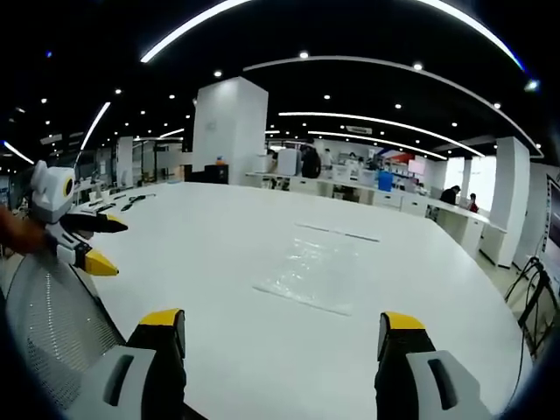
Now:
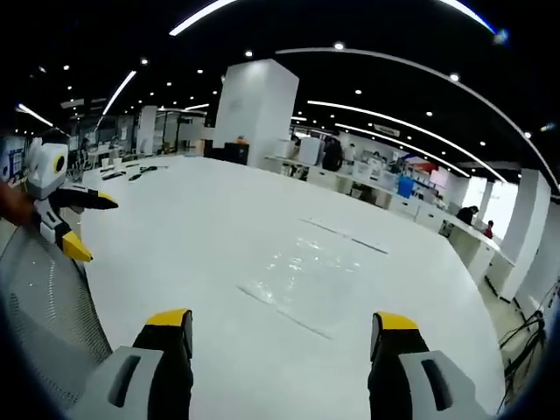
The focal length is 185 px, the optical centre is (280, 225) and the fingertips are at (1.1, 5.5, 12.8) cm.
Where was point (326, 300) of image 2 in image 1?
[335, 286]
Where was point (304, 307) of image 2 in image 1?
[316, 294]
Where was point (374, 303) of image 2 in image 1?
[378, 283]
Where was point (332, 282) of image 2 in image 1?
[336, 271]
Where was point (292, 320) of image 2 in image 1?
[310, 306]
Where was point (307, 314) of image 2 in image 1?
[321, 299]
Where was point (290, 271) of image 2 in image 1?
[294, 268]
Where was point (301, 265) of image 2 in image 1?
[303, 261]
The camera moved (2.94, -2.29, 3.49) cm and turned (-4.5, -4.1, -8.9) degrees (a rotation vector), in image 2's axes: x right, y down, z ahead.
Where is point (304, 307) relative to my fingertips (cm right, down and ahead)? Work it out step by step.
Same point in image 1: (316, 294)
Lens distortion: small
Corrected for the turn = (316, 294) rotated by (4.5, 4.1, 8.9) degrees = (319, 284)
Parallax in y = 284 - 307 = -23 px
Pixels from centre = 284 - 225 = 59 px
Depth = (focal length × move down - pixels from centre × move ahead) / parallax = (185 × (-2.29) - 59 × 3.49) / (-23) = (-423.65 - 205.91) / (-23) = -629.56 / (-23) = 27.4 cm
Right of the camera ≈ 3.7 cm
Down from the camera ≈ 13.1 cm
From the fingertips = (right, down, depth) - fingertips = (3.7, 13.1, 27.4) - (1.1, 5.5, 12.8) = (2.6, 7.6, 14.6) cm
Between the fingers? no
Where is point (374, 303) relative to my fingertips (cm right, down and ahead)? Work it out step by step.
Same point in image 1: (378, 283)
Lens distortion: too large to triangulate
Depth by eye ≈ 29.3 cm
Right of the camera ≈ 17.5 cm
Down from the camera ≈ 14.5 cm
From the fingertips = (right, down, depth) - fingertips = (17.5, 14.5, 29.3) - (1.1, 5.5, 12.8) = (16.4, 9.0, 16.5) cm
Between the fingers? no
